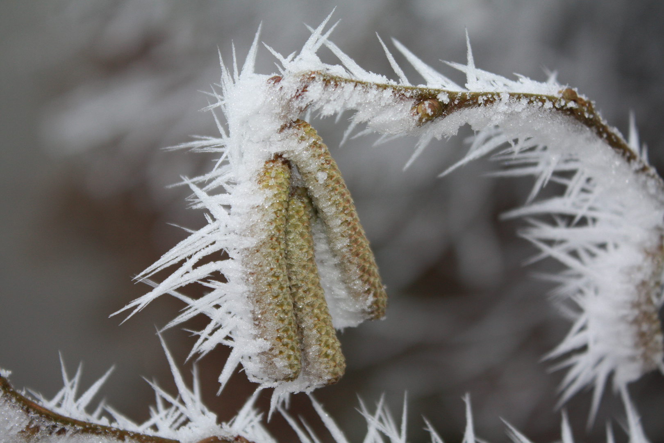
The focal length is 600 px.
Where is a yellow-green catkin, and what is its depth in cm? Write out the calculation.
Location: (274, 277)
Edge pixels: (270, 159), (278, 380)
Size in pixels = √((278 - 270)² + (380 - 159)²) = 221 px
Actual size ≈ 2.9 cm
Distance = focal length × actual size / size in pixels = 600 × 2.9 / 221 = 7.9 cm
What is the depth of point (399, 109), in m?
0.085
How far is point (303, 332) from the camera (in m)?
0.082
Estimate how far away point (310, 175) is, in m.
0.080
